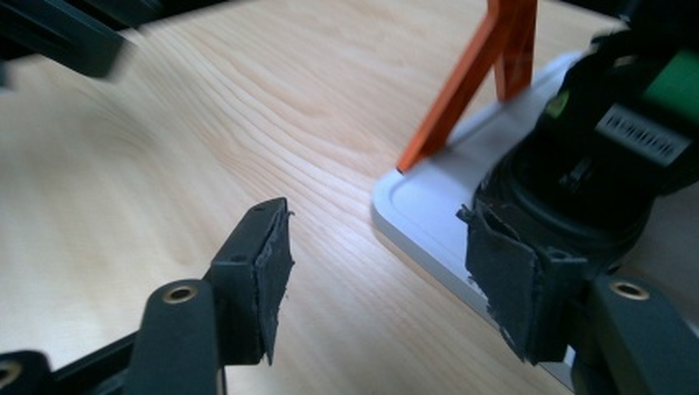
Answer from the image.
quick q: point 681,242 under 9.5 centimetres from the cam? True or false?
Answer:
false
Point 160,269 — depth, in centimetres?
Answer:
17.4 centimetres
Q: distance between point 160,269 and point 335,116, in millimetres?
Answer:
151 millimetres
